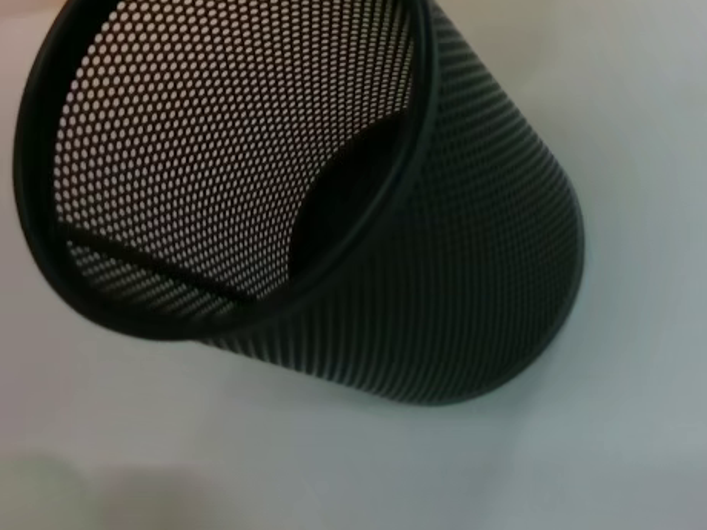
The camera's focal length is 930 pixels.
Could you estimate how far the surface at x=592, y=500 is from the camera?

About 21.2 cm from the camera.

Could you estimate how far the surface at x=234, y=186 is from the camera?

About 22.8 cm from the camera.

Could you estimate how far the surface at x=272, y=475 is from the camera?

About 25.1 cm from the camera.

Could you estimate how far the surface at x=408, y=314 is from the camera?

About 16.8 cm from the camera.

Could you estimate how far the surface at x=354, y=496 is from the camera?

About 23.9 cm from the camera.

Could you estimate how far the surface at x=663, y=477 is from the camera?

About 20.6 cm from the camera.

